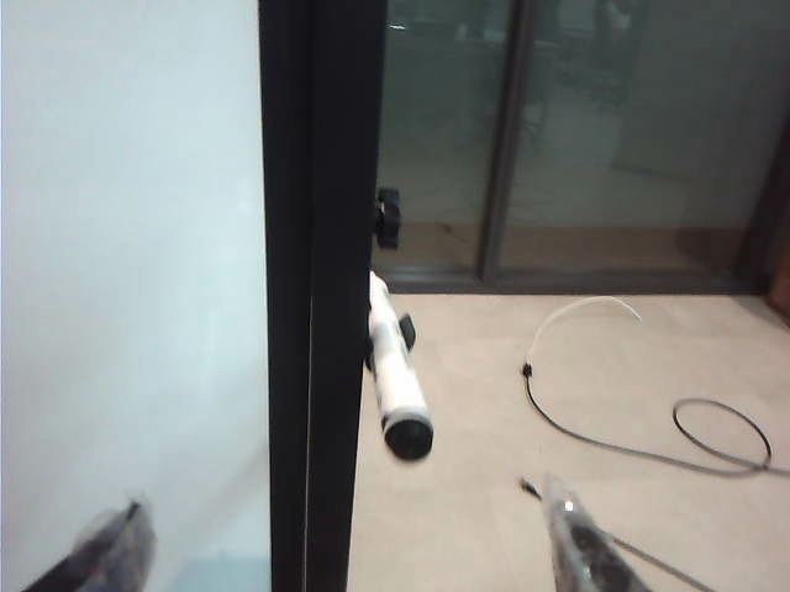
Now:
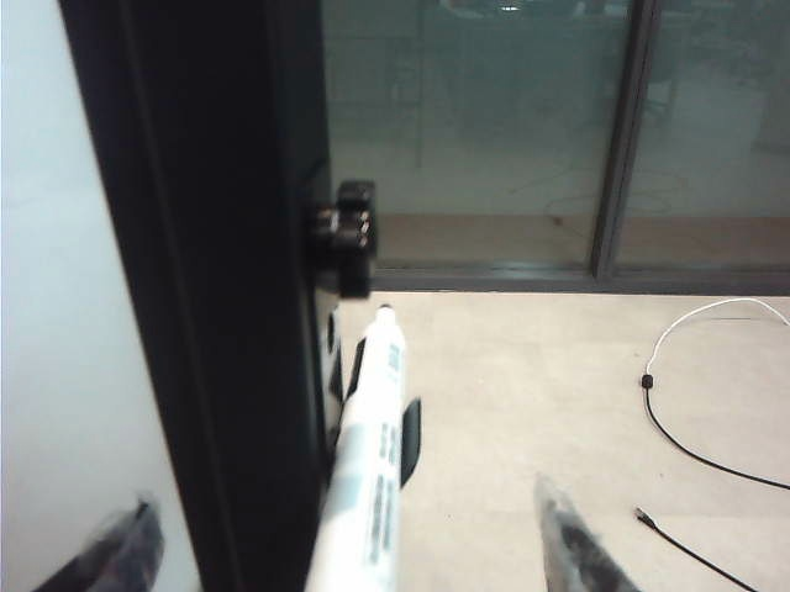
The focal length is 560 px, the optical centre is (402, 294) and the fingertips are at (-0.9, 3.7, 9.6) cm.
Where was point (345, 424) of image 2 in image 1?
[372, 323]
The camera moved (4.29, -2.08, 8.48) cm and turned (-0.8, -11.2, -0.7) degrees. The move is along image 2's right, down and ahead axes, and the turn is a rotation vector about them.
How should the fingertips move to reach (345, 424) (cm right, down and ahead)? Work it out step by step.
Match in image 1: (372, 323)
Lens distortion: small
With the camera's turn undone = (372, 323) rotated by (0.8, 11.2, 0.7) degrees = (482, 316)
Shift in x = 482 − 345 = 137 px
Pixels from centre = 482 − 402 = 80 px
Depth = (focal length × move right − pixels from centre × move ahead) / shift = (560 × 4.29 − 80 × 8.48) / 137 = (2402.4 − 678.4) / 137 = 1724 / 137 = 12.6 cm
Right of the camera = (x − centre x) × depth / focal length = (345 − 402) × 12.6 / 560 = -1.3 cm
Down from the camera = (y − centre y) × depth / focal length = (424 − 294) × 12.6 / 560 = 2.9 cm
From the fingertips = (right, down, depth) − fingertips = (-1.3, 2.9, 12.6) − (-0.9, 3.7, 9.6) = (-0.4, -0.8, 3.0) cm
Between the fingers? no
